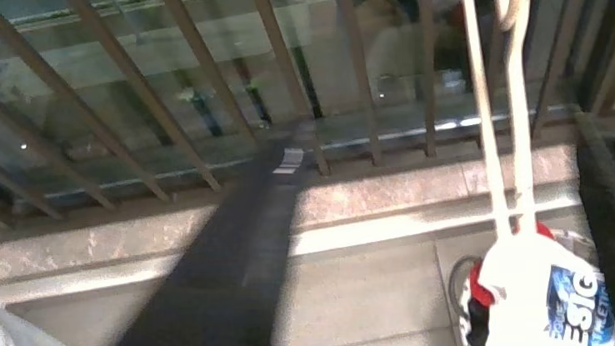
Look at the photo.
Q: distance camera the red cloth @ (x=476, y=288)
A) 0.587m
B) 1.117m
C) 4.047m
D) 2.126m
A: B
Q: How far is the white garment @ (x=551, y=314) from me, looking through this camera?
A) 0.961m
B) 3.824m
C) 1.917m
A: A
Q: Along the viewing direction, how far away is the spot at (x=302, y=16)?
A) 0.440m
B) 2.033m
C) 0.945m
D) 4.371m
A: C
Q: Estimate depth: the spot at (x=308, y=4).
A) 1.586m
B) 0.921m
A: B
